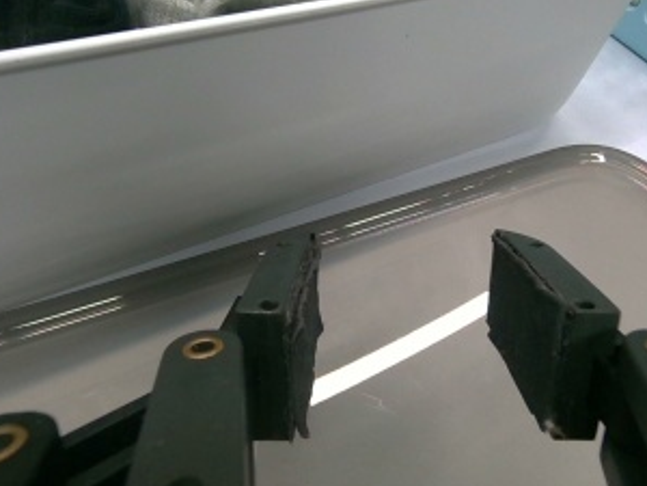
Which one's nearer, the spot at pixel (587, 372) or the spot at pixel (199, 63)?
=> The spot at pixel (587, 372)
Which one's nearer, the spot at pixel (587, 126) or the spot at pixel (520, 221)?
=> The spot at pixel (520, 221)
